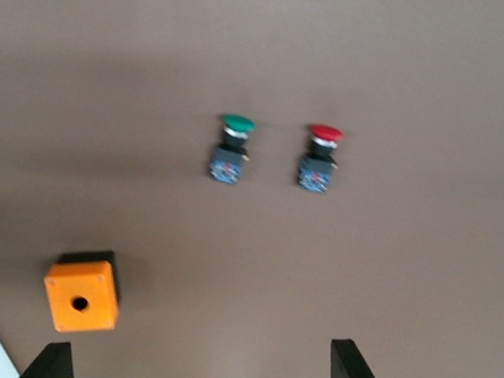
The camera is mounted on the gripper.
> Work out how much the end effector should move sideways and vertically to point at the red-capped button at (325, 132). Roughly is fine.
Right 13 cm, up 8 cm.
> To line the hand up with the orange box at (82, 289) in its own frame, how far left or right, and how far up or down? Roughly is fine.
Left 17 cm, down 11 cm.
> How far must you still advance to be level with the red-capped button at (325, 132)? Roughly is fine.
37 cm.
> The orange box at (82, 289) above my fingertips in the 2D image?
Yes.
